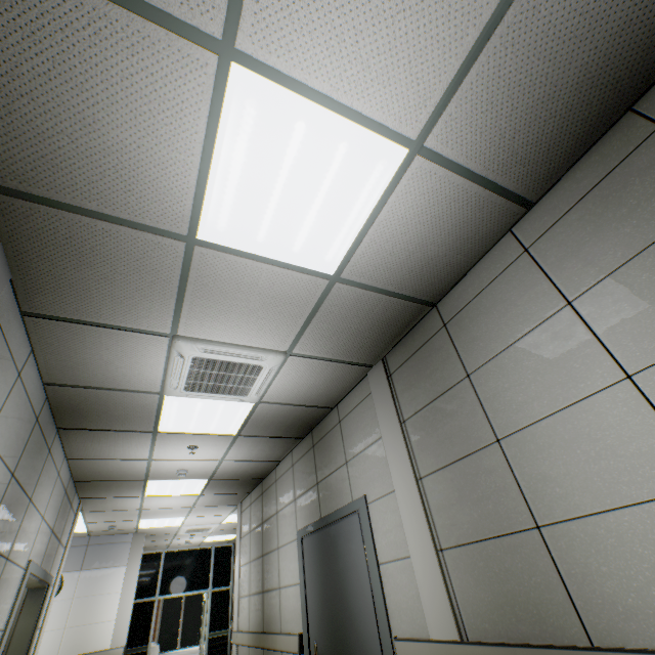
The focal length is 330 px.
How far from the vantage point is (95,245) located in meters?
1.97

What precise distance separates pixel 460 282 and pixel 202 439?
3.76 metres

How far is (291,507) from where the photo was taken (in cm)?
489

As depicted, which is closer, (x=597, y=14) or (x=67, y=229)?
(x=597, y=14)

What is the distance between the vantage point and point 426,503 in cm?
257

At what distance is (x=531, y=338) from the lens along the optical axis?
2.04m

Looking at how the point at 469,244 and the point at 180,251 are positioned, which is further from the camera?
the point at 469,244

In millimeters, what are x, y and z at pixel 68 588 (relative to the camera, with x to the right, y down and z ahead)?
(-5839, 5885, 7371)

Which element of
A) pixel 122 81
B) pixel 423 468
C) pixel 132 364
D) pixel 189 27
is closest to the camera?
pixel 189 27

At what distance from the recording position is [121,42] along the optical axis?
1.30m

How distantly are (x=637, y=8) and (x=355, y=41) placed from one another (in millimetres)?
1247

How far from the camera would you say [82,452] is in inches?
167

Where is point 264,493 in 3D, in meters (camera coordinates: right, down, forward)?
(-1.17, 3.09, 6.08)

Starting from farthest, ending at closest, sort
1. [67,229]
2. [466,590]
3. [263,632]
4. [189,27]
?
[263,632] > [466,590] > [67,229] > [189,27]

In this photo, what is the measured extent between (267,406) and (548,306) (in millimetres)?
3012

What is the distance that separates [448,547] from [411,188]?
7.97 feet

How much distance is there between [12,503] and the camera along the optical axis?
284cm

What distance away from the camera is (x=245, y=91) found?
148 cm

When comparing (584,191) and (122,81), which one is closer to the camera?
(122,81)

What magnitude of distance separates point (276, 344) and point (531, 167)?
2.25 meters

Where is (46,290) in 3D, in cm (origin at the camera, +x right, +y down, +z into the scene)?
(-187, -25, 218)

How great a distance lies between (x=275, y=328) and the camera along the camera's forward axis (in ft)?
9.16

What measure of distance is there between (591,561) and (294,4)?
9.16 ft
